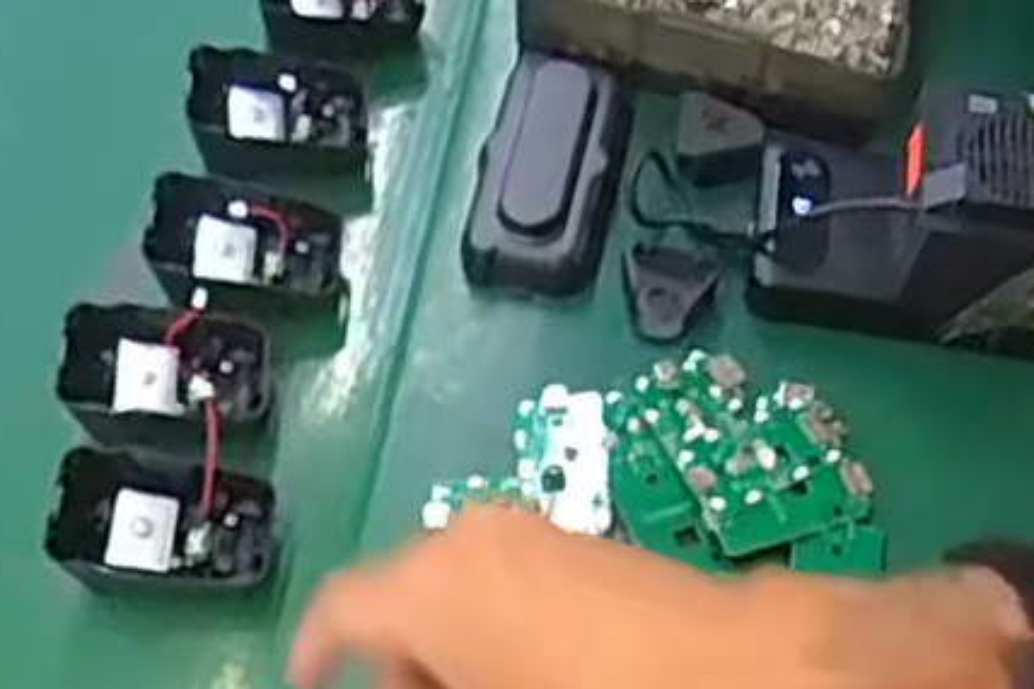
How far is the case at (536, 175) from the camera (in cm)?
56.9
